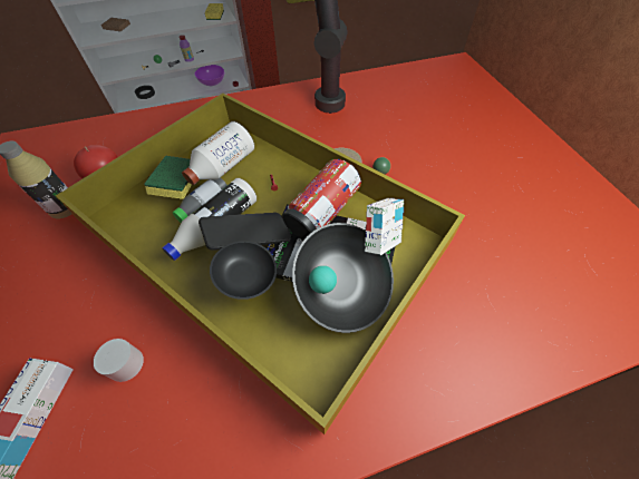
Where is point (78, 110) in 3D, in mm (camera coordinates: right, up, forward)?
(-1520, 815, 2219)

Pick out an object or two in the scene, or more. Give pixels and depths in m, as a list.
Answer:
- box [384, 225]: 0.514 m
- bottle [199, 198]: 0.660 m
- bowl [243, 270]: 0.570 m
- cylinder [118, 360]: 0.496 m

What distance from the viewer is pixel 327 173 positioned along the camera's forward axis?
61.5cm

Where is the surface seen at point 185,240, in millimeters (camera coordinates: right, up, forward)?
(-229, -1, 604)

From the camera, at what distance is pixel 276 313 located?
57.3 centimetres

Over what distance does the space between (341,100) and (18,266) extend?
745 millimetres

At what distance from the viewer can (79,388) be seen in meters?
0.517

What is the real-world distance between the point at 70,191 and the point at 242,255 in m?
0.347

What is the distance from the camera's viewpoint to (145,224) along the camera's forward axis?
0.680m

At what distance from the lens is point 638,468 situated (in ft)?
3.651

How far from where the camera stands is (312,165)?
29.98 inches

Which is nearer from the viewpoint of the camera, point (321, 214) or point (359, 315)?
point (359, 315)

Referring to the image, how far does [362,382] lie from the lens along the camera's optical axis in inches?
20.22

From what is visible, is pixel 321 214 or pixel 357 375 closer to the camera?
pixel 357 375

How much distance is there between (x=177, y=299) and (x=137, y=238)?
0.220m

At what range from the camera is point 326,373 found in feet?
1.702

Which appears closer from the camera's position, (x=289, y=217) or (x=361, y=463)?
(x=361, y=463)

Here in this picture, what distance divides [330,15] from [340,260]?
1.681 ft
